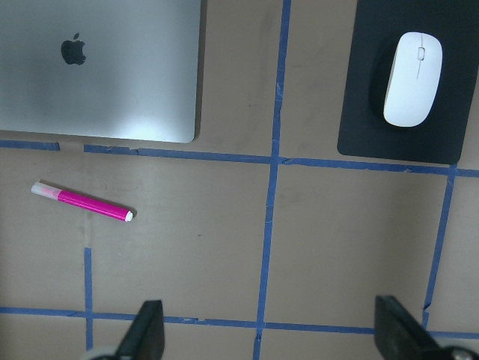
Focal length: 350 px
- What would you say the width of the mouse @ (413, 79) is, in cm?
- Approximately 6.2 cm.
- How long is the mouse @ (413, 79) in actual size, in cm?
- Approximately 11.3 cm.
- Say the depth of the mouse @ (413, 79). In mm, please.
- Approximately 416 mm.
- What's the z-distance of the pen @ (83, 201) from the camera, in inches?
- Approximately 18.0 in.
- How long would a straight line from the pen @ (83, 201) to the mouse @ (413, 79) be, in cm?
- Approximately 44.4 cm.
